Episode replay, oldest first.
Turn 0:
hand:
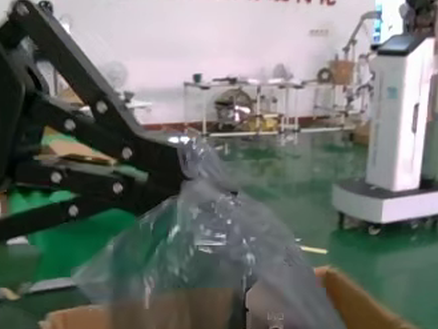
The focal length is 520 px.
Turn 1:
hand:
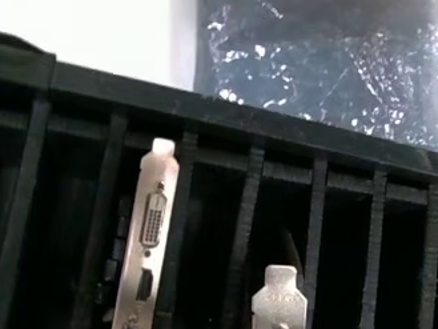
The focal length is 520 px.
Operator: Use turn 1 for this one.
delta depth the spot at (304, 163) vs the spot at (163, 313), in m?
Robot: 0.05
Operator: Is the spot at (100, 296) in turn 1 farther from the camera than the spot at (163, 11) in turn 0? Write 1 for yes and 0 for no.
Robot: 0
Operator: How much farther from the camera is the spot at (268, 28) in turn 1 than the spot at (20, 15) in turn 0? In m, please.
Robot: 0.20
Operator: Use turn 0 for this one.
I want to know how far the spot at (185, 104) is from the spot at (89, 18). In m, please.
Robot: 1.31
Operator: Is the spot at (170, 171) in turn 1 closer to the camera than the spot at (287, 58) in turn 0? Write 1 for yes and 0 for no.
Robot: 1
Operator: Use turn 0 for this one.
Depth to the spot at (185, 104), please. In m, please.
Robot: 5.77
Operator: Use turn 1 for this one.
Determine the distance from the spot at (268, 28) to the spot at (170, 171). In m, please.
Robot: 0.22
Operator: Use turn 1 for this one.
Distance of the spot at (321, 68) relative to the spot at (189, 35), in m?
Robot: 0.11
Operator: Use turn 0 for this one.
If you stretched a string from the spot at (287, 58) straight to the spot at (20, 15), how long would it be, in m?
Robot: 6.04
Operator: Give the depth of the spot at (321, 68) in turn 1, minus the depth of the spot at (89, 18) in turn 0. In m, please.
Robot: -4.97
